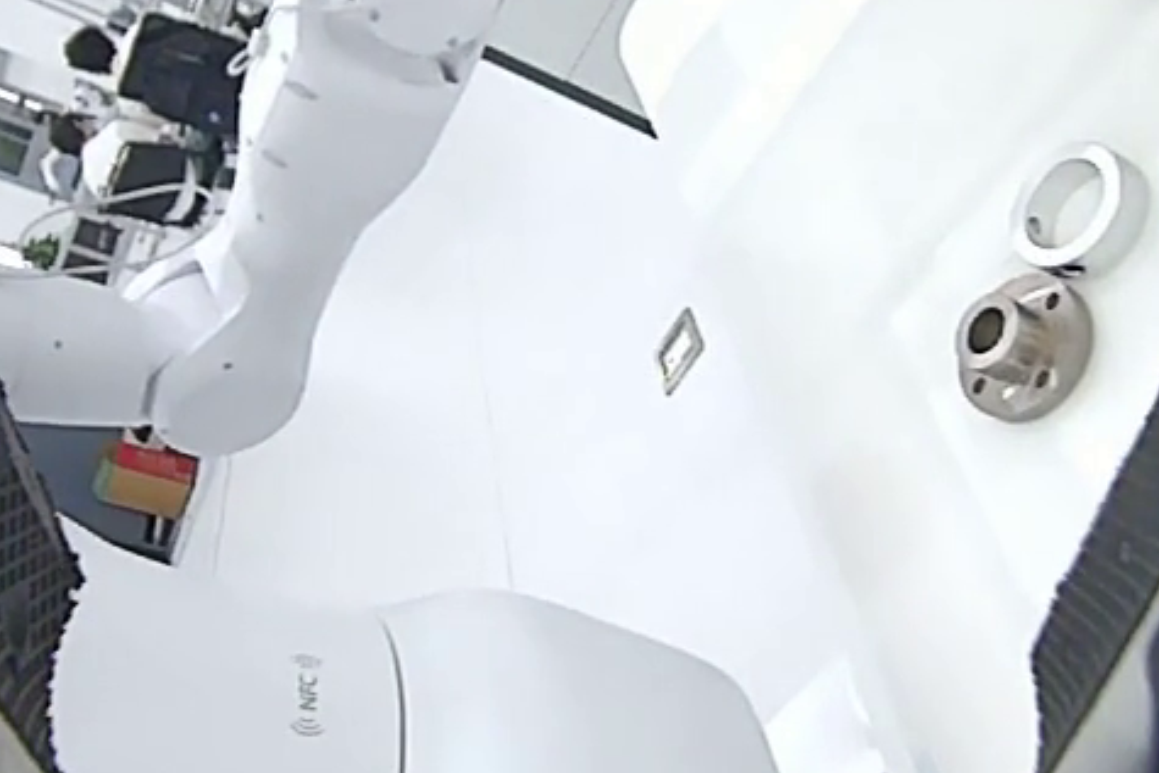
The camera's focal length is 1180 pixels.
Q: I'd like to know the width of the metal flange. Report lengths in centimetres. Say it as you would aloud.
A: six centimetres
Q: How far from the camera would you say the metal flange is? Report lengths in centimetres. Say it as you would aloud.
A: forty-one centimetres
